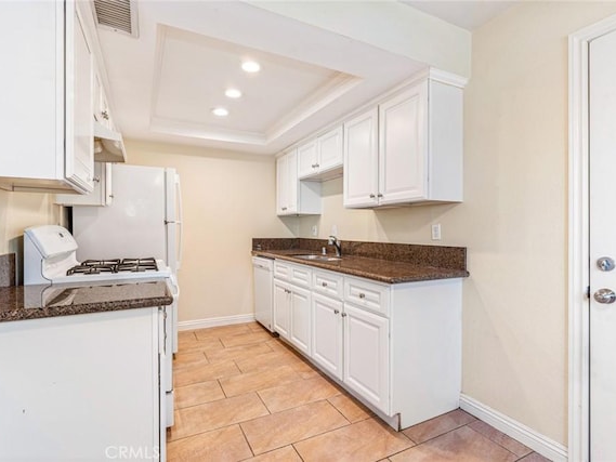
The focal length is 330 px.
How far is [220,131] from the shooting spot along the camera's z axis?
3.60 meters

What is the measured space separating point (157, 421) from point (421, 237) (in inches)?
79.1

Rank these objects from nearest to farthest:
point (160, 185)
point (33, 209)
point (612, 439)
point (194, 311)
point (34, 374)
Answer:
point (34, 374) → point (612, 439) → point (33, 209) → point (160, 185) → point (194, 311)

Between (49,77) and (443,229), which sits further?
(443,229)

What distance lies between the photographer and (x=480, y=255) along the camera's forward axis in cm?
208

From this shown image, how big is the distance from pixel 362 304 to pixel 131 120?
8.38ft

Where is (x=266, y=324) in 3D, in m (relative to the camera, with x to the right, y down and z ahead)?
(-0.47, 1.05, 3.66)

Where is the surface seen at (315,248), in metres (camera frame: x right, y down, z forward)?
(0.09, 0.21, 3.94)

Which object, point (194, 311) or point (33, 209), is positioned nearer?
point (33, 209)

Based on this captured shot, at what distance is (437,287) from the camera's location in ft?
6.86

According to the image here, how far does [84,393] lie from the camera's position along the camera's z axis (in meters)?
1.19

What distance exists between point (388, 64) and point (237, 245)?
109 inches

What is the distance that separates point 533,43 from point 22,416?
2.88m

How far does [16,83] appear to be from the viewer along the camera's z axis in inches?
43.4

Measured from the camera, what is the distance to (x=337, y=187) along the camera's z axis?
3552mm

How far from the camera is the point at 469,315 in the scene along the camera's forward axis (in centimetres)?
215

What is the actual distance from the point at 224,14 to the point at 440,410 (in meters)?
2.55

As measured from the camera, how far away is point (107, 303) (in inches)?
46.9

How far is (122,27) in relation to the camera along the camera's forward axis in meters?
1.59

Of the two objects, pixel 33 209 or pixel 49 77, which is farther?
pixel 33 209

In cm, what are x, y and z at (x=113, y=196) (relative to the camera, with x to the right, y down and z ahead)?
(-161, -29, 265)

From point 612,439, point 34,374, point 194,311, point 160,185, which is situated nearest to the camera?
point 34,374

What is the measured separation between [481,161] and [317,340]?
174 cm
